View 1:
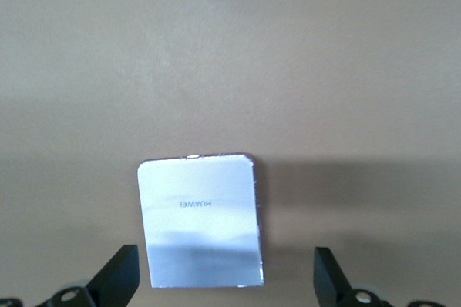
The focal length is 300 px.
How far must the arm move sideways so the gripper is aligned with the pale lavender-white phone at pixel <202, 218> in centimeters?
Roughly 1.8 centimetres to the left for the pale lavender-white phone at pixel <202, 218>.

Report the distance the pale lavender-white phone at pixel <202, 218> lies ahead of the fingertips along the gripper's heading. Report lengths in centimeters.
Something like 2.4 centimetres.

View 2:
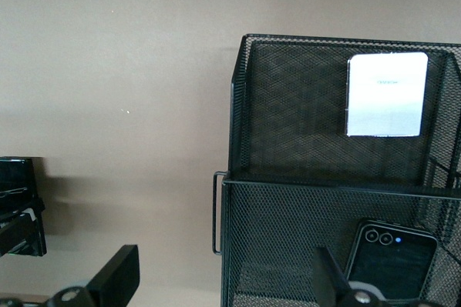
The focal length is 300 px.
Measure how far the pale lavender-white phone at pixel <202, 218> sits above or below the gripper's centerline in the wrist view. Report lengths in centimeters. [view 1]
Just 1.1 centimetres up.

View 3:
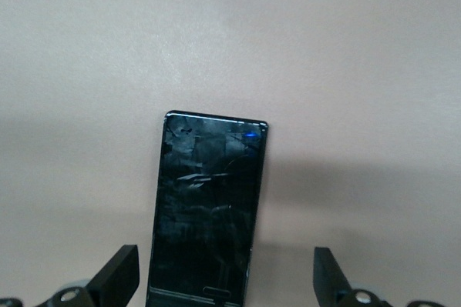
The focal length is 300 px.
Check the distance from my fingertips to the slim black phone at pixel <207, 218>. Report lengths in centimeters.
That's about 4.9 centimetres.

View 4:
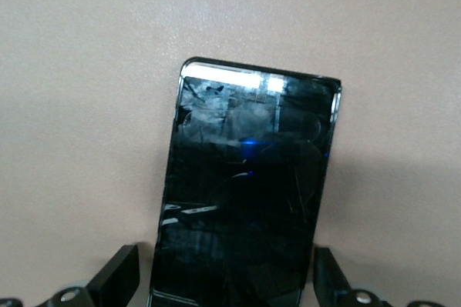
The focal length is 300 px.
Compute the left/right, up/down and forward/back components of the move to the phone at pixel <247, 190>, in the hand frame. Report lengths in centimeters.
1.0 centimetres to the right, 4.2 centimetres up and 2.3 centimetres back, relative to the hand.

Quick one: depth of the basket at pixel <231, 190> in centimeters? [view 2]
Roughly 28.4 centimetres from the viewpoint.

